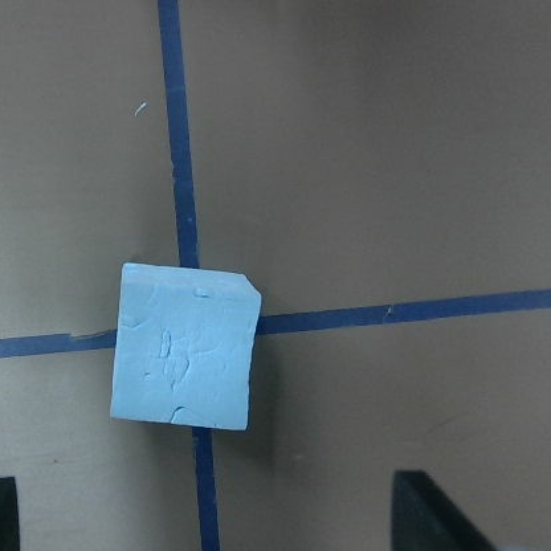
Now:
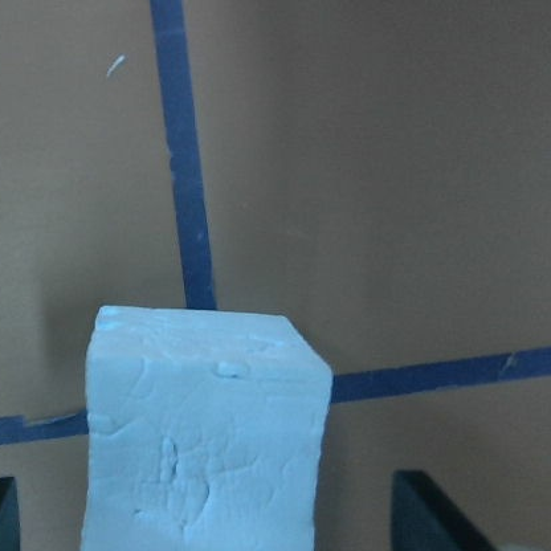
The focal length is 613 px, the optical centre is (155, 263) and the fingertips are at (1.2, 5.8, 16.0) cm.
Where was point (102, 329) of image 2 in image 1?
[127, 272]
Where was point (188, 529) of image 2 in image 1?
[176, 386]
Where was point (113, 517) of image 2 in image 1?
[132, 377]
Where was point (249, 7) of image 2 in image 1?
[227, 74]
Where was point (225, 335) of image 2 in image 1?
[202, 279]
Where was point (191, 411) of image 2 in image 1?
[180, 316]
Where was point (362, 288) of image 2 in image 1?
[294, 257]
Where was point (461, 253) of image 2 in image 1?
[358, 237]
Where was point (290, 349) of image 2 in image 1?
[241, 287]
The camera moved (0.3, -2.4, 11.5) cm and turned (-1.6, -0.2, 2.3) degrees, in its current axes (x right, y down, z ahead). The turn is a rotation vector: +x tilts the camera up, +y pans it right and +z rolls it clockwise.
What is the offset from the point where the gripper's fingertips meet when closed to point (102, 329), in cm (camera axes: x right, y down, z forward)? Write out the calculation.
In image 1: (127, 272)
Lens distortion: small
Corrected for the turn = (127, 272) rotated by (1.6, 0.2, -2.3) degrees = (129, 256)
Shift in y = 256 - 329 = -73 px
Pixels from centre = 256 - 263 = -7 px
Depth = (focal length × move down - pixels from centre × move ahead) / shift = (613 × (-2.4) - (-7) × 11.5) / (-73) = (-1471.2 - (-80.5)) / (-73) = -1390.7 / (-73) = 19.1 cm
Right of the camera = (x - centre x) × depth / focal length = (102 - 155) × 19.1 / 613 = -1.7 cm
Down from the camera = (y - centre y) × depth / focal length = (329 - 263) × 19.1 / 613 = 2.1 cm
Offset = (right, down, depth) - fingertips = (-1.7, 2.1, 19.1) - (1.2, 5.8, 16.0) = (-2.9, -3.7, 3.1) cm
Between the fingers? no
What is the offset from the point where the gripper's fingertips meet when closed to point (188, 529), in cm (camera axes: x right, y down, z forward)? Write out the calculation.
In image 1: (176, 386)
Lens distortion: small
Corrected for the turn = (176, 386) rotated by (1.6, 0.2, -2.3) degrees = (183, 367)
Shift in y = 367 - 529 = -162 px
Pixels from centre = 367 - 263 = 104 px
Depth = (focal length × move down - pixels from centre × move ahead) / shift = (613 × (-2.4) - 104 × 11.5) / (-162) = (-1471.2 - 1196) / (-162) = -2667.2 / (-162) = 16.5 cm
Right of the camera = (x - centre x) × depth / focal length = (188 - 155) × 16.5 / 613 = 0.9 cm
Down from the camera = (y - centre y) × depth / focal length = (529 - 263) × 16.5 / 613 = 7.2 cm
Offset = (right, down, depth) - fingertips = (0.9, 7.2, 16.5) - (1.2, 5.8, 16.0) = (-0.3, 1.4, 0.5) cm
Between the fingers? maybe
